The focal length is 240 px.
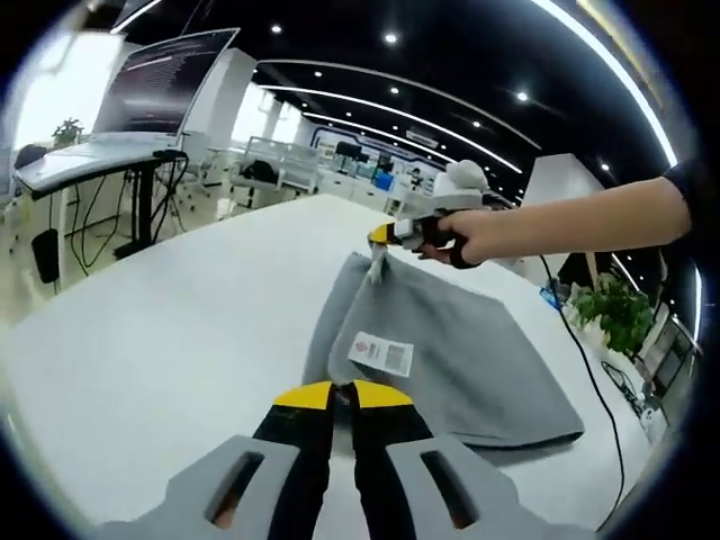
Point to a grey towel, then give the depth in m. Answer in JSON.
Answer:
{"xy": [450, 338], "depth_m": 0.290}

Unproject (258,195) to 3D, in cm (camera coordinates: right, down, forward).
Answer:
(-122.7, -102.1, 281.7)

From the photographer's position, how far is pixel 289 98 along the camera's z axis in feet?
15.884

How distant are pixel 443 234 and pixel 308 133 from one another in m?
6.519

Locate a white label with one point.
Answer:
[380,353]

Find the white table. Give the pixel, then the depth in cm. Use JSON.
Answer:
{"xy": [170, 338], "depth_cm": 14.5}

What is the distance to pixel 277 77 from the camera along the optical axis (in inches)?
152.82

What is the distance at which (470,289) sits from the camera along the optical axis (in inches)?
19.94

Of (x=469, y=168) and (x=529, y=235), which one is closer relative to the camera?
(x=529, y=235)

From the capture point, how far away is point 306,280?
0.303 m

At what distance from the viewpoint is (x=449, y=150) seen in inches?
204.61

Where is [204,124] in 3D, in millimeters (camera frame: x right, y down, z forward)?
(-2422, -2439, 2758)

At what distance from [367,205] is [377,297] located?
8.209 ft

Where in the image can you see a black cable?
(579, 347)

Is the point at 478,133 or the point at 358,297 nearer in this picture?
the point at 358,297

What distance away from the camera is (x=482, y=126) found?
3556mm

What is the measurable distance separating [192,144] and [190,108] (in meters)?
3.079

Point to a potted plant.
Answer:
(613, 309)

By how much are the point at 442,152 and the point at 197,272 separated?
6387mm

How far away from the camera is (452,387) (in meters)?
0.206

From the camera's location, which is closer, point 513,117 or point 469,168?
point 469,168

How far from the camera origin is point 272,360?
0.173 meters
